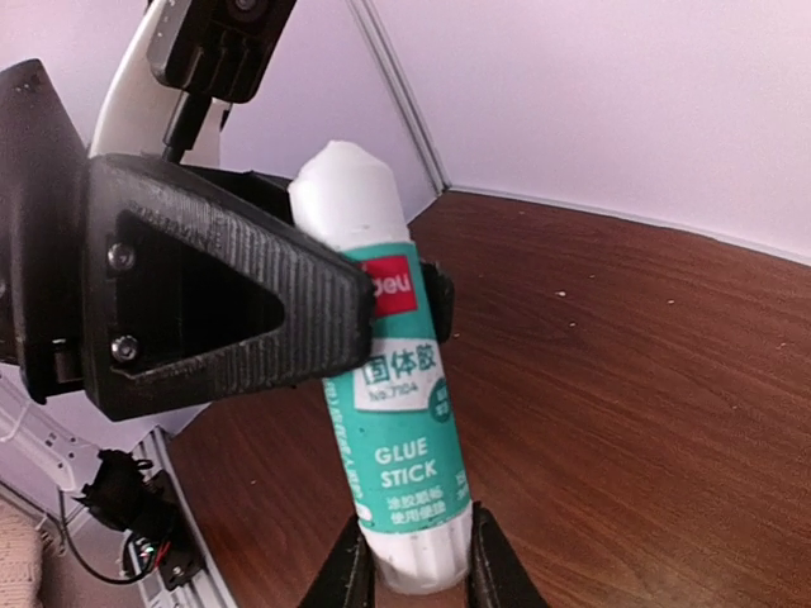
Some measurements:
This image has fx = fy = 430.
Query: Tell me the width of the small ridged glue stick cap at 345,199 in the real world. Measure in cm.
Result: Approximately 2.0 centimetres
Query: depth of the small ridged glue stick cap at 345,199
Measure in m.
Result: Approximately 0.073 metres
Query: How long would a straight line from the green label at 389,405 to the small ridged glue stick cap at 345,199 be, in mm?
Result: Approximately 37 millimetres
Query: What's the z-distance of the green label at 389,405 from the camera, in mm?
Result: Approximately 72 millimetres
